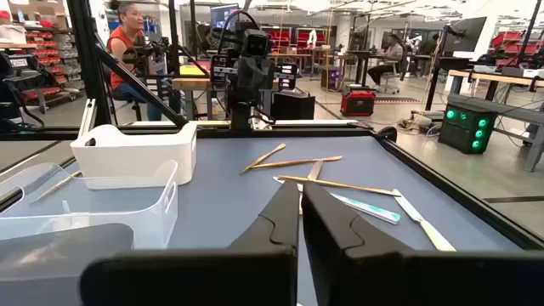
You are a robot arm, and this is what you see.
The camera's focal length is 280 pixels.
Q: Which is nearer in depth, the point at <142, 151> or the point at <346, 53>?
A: The point at <142, 151>
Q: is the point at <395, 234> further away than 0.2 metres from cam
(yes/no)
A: Yes
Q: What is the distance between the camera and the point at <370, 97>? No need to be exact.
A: Approx. 4.4 metres
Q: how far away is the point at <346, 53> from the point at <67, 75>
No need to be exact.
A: Approx. 4.5 metres
